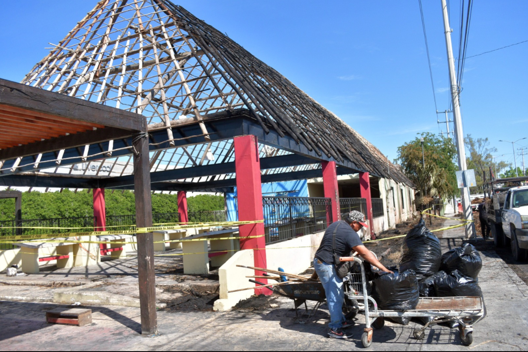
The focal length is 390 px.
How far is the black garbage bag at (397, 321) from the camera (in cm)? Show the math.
Edges: (386, 318), (410, 321)
Actual size ≈ 31.4 cm
Apparent size = √((410 − 386)² + (321 − 318)²) = 24 px
Depth = focal length × actual size ÷ apparent size = 390 × 31.4 ÷ 24 = 510.2 cm
